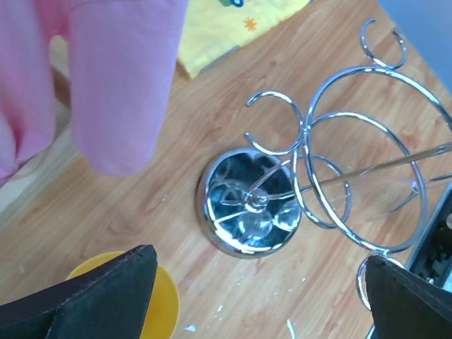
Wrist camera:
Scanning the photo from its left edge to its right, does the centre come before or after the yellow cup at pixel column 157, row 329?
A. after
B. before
A
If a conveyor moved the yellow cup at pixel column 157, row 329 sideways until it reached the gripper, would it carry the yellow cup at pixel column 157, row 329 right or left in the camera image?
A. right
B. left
A
